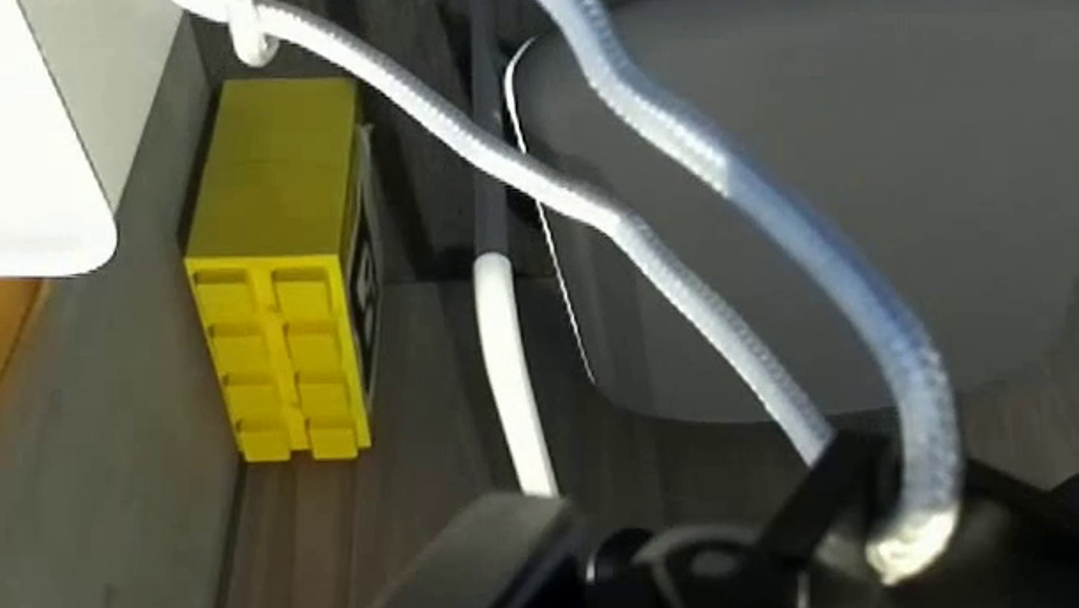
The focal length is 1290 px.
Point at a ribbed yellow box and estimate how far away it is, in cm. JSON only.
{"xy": [281, 266], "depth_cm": 125.8}
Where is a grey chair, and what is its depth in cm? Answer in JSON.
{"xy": [952, 126], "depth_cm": 98.9}
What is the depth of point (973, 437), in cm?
149.1
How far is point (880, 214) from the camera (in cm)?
104.9
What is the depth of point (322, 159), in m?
1.370
